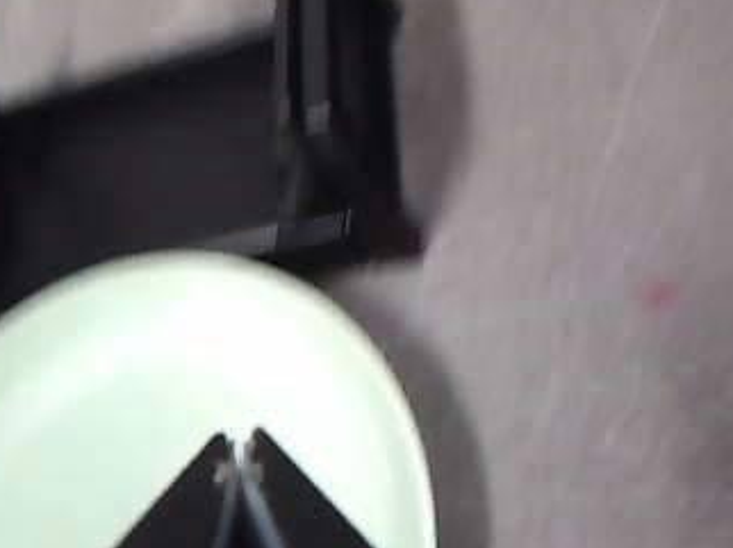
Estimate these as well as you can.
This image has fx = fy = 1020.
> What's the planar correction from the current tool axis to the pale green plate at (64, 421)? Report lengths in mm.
62mm left, 111mm down
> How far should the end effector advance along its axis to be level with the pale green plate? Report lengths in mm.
201mm
